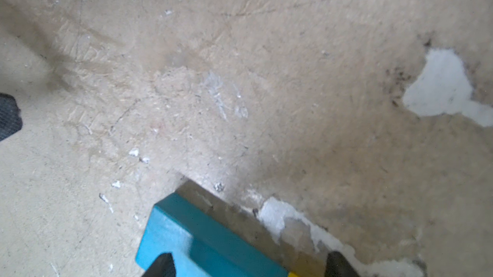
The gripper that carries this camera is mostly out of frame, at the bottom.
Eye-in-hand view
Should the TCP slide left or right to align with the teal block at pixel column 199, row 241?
Left, no doubt.
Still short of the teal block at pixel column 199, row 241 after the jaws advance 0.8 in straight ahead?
No.
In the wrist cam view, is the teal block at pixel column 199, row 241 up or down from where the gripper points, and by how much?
About 0.1 in up.
